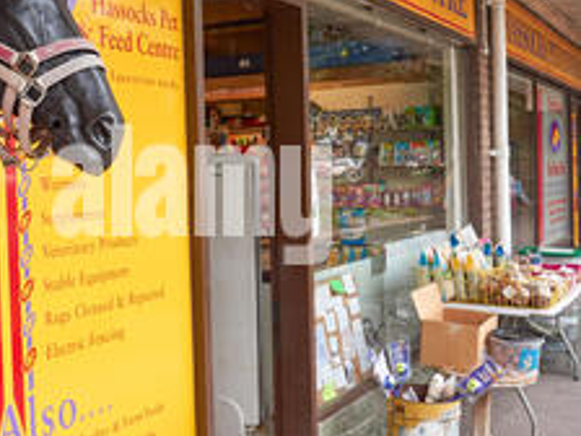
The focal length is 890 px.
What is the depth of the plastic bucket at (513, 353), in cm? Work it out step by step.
Endpoints: (488, 351), (541, 358)
Actual span ~ 28.7 cm
Apparent span = sqrt((541 - 488)**2 + (358 - 351)**2) = 53 px
Distance from the camera = focal length * actual span / apparent span = 890 * 28.7 / 53 = 481.9 cm
